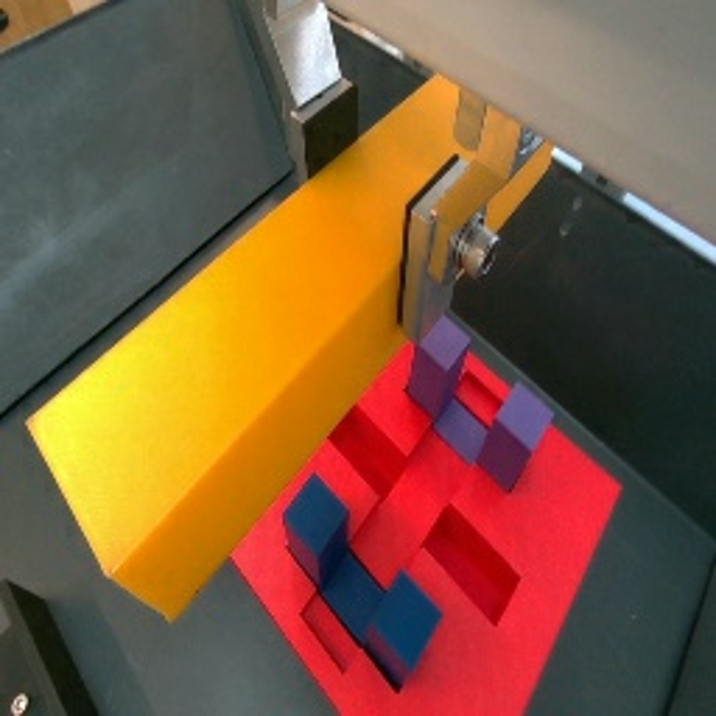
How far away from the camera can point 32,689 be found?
1.032 feet

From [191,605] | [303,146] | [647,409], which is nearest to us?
[303,146]

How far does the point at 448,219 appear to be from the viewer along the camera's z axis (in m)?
0.103

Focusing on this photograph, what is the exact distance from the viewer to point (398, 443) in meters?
0.350

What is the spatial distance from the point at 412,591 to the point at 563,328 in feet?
0.808

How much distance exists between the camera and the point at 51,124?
1.396ft

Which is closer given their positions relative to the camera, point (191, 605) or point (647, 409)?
point (191, 605)

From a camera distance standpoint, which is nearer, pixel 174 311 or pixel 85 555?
pixel 174 311

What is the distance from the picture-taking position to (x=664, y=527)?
1.237 ft

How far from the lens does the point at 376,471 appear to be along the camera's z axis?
0.385 meters

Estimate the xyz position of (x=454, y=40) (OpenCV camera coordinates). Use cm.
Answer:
(1.6, -3.6, 6.5)

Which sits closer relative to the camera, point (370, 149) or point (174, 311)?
point (174, 311)

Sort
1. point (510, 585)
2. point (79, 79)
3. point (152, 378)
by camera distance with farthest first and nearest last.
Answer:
point (79, 79) > point (510, 585) > point (152, 378)

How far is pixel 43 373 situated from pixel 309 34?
0.429m

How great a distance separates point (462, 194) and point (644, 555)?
377 mm

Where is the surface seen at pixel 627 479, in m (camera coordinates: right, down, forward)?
(0.254, 0.084, 0.395)

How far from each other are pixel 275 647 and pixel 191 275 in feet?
1.026

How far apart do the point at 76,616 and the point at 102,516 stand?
33.1 cm

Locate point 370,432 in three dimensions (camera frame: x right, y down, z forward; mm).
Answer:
(17, 47, 371)

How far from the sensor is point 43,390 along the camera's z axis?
42.7 centimetres

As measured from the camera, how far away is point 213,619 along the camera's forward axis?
1.120 feet

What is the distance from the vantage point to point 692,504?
373mm

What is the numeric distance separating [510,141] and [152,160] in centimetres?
47.4
